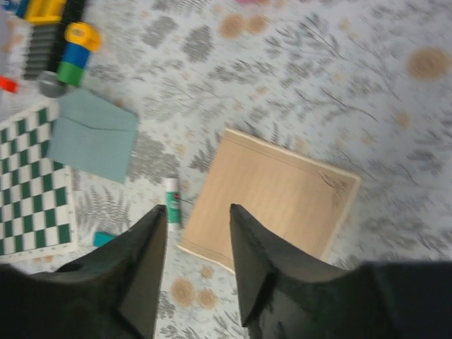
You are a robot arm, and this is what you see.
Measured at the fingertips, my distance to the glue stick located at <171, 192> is 324 millimetres.
